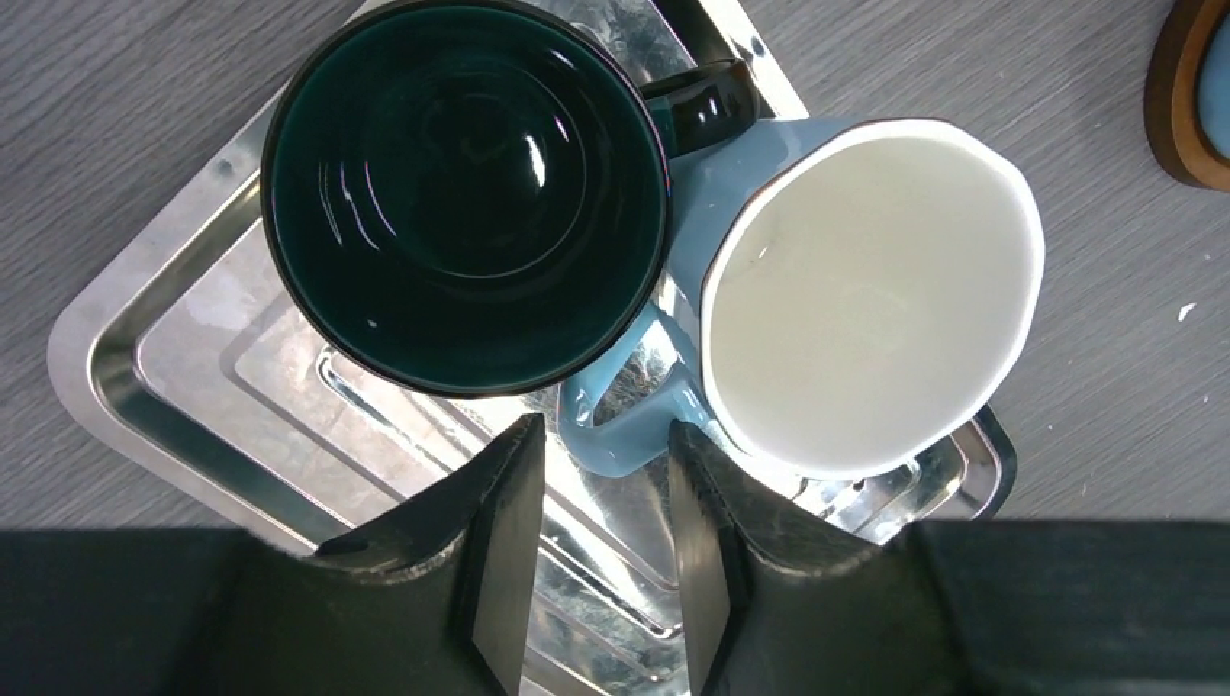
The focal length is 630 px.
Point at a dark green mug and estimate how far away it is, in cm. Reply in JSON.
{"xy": [417, 116], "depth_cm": 18.3}
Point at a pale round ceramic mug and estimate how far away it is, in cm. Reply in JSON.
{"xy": [856, 260], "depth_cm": 15.7}
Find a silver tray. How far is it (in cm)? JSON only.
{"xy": [197, 376], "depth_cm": 22.4}
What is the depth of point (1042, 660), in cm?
3.0
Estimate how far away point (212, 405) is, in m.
0.23
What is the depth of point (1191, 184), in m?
0.27
